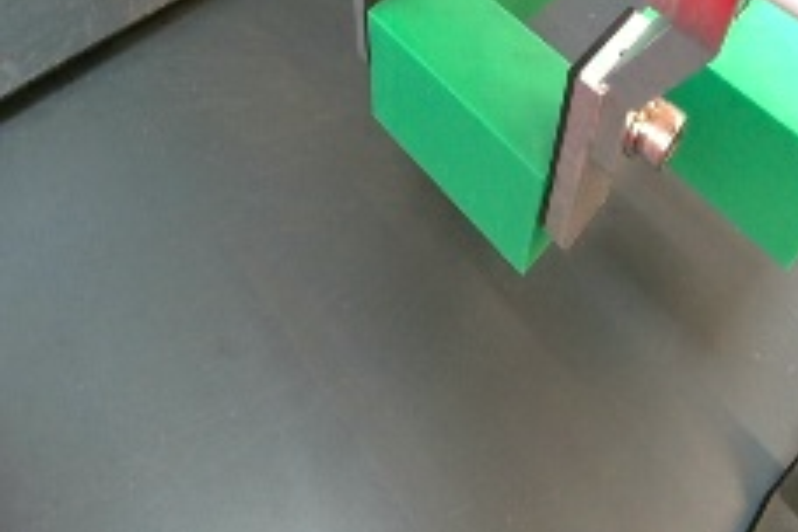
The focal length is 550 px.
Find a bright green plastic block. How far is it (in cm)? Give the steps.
Location: (463, 82)
Endpoints: (371, 21), (554, 50)
Span in pixels = √((554 - 371)² + (50 - 21)²) = 185 px
Physical span ≈ 5.2 cm
Depth = focal length · physical span / span in pixels = 550 · 5.2 / 185 = 15.5 cm
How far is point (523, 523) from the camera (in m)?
0.161
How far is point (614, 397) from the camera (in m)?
0.180
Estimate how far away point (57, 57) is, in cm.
23.0
